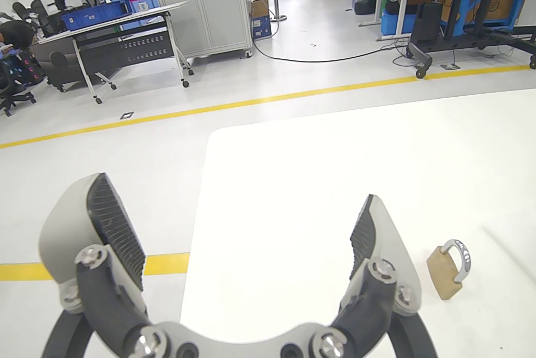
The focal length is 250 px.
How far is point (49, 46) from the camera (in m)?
3.009
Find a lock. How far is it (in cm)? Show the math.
Pixel: (447, 273)
Endpoints: (439, 246), (461, 287)
Size in the image = √((461 - 439)² + (287 - 246)²) = 47 px
Real size ≈ 4.1 cm
Depth = focal length · real size / size in the image = 250 · 4.1 / 47 = 21.8 cm
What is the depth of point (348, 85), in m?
2.070
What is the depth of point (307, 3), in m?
4.768
